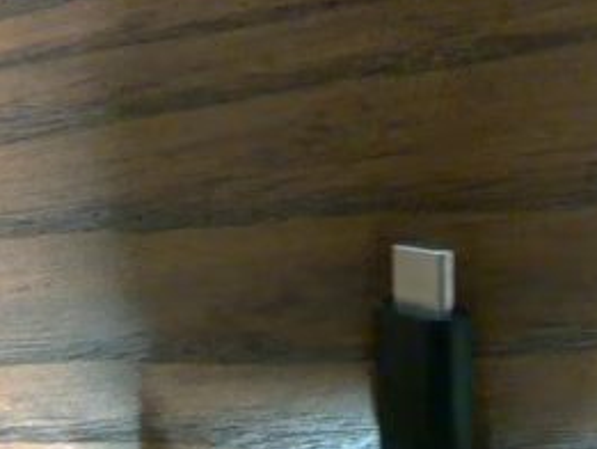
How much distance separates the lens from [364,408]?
0.094 metres

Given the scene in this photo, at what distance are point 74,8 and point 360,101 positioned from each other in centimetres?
3.4

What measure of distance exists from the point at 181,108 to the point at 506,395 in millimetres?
52

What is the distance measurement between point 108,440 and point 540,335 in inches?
2.30

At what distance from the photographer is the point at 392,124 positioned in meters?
0.085

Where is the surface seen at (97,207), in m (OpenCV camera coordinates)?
(-0.025, -0.002, 0.091)

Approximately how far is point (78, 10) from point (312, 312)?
0.045 meters

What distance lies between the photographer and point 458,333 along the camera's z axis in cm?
8.6

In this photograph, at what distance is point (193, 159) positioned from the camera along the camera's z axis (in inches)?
3.48

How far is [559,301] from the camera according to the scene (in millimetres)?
87

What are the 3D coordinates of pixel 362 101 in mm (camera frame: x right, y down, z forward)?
(7, -14, 84)

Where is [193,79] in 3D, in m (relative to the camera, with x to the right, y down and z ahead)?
(-0.012, -0.017, 0.086)

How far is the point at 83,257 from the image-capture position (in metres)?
0.093

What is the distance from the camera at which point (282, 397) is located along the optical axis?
95 millimetres

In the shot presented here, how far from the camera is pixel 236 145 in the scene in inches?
3.44

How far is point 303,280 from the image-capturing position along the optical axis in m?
0.091
